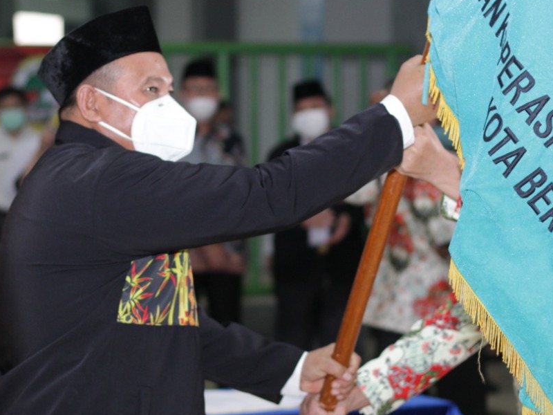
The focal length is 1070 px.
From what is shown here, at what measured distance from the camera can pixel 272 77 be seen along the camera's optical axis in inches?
378

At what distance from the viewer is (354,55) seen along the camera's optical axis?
834cm

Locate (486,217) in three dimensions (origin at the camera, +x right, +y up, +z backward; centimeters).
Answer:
(35, -2, -182)

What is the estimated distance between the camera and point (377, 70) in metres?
8.50

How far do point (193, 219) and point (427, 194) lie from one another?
2388mm

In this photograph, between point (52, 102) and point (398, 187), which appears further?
point (52, 102)

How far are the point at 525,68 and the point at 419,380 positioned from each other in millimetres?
960

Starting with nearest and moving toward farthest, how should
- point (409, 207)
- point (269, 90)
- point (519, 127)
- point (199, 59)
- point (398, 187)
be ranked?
point (519, 127)
point (398, 187)
point (409, 207)
point (199, 59)
point (269, 90)

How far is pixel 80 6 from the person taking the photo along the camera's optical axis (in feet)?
66.8

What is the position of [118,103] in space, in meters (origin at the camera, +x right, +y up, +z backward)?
(-0.31, 0.20, -2.08)

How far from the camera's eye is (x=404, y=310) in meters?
4.11

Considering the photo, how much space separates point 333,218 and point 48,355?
3828mm

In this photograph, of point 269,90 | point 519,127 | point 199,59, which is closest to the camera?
point 519,127

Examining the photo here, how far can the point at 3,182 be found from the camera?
22.8 feet

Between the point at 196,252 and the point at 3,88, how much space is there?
2.02m

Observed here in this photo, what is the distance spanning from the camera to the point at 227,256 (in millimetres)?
6099

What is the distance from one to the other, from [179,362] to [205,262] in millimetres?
4142

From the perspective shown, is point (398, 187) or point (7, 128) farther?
point (7, 128)

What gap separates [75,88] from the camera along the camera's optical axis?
2.09 metres

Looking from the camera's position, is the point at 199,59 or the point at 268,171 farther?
the point at 199,59

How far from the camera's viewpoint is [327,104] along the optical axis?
237 inches

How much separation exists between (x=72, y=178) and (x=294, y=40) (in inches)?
316

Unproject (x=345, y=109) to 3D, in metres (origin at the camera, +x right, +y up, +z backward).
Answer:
(0.55, 0.78, -8.55)
